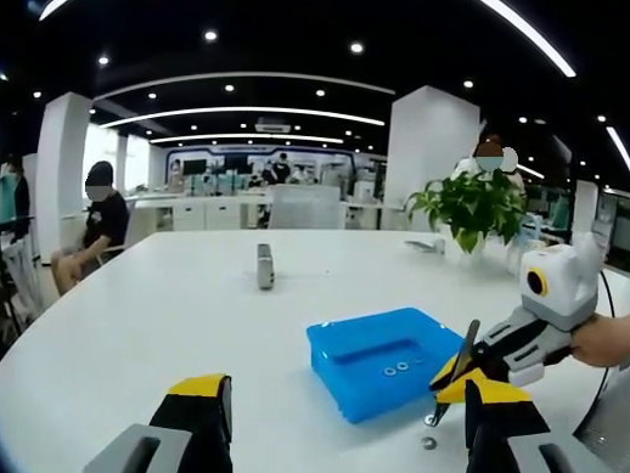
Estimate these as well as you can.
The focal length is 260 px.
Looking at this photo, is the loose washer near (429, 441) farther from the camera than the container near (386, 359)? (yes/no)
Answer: No
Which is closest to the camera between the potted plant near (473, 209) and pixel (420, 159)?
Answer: The potted plant near (473, 209)
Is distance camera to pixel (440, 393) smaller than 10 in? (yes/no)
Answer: Yes
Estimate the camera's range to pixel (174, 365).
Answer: 10.4 in
